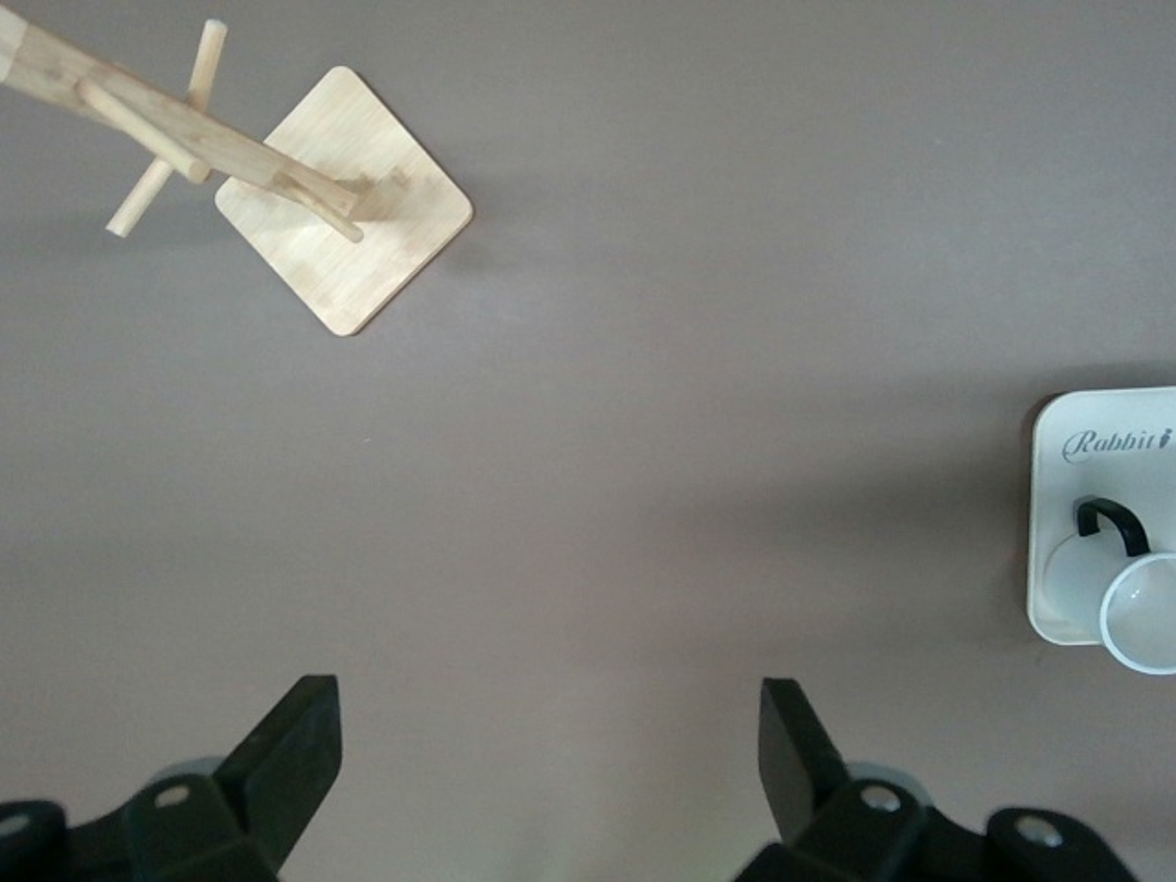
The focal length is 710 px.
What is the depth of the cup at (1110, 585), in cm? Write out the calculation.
Physical span ≈ 11.5 cm
Edges: (1110, 500), (1110, 651)
Span in pixels = 651 − 500 = 151 px
Distance from the camera = focal length × physical span / span in pixels = 710 × 11.5 / 151 = 54.1 cm
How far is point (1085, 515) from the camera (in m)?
0.583
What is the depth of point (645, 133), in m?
0.577
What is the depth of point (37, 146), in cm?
60.2
